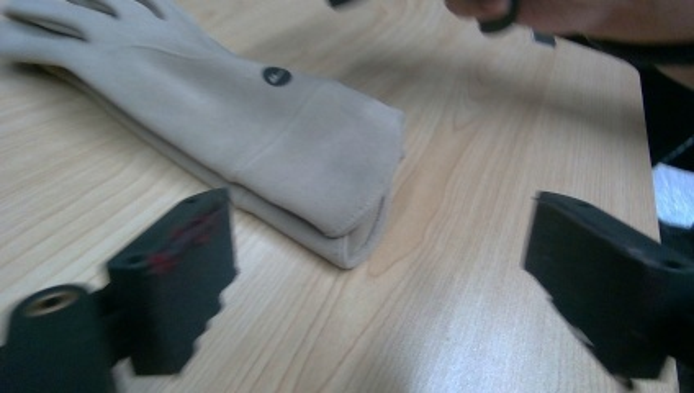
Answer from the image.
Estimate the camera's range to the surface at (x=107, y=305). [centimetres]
Estimated at 6.2cm.
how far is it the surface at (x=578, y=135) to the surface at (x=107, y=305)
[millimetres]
They're about 292mm apart.
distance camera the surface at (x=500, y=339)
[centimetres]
Approximately 14.3cm.
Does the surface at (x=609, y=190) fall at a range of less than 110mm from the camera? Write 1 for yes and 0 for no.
0
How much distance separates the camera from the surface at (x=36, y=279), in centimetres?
Approximately 13.1cm.
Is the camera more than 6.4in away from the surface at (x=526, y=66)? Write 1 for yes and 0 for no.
1
